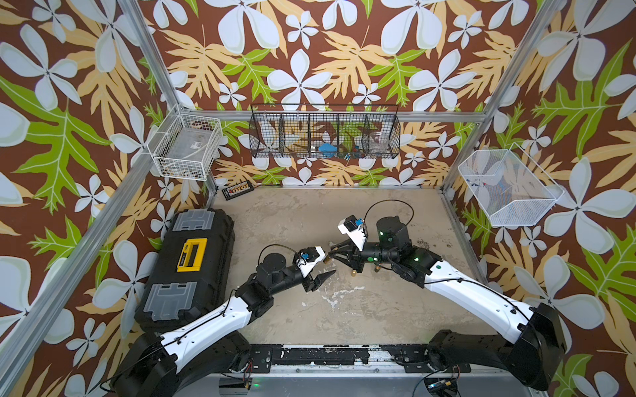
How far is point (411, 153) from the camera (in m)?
1.110
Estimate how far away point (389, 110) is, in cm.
94.2
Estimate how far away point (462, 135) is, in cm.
103.8
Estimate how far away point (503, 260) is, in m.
0.873
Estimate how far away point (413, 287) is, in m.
0.913
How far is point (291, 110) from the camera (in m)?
0.930
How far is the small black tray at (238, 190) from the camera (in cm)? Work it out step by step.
Actual span: about 14.6 cm
Endpoints: (223, 195), (252, 185)
Apparent span = sqrt((252 - 223)^2 + (195 - 185)^2) = 31 px
Focal length: about 240 px
Distance from the camera = focal length * actual span / apparent span = 240 * 14.6 / 31 = 113.0 cm
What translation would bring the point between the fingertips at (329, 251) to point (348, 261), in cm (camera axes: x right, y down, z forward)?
5.1, 2.0, -4.3
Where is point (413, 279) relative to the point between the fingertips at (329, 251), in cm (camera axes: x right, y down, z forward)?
18.7, 3.8, -15.6
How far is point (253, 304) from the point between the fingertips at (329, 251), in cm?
25.3
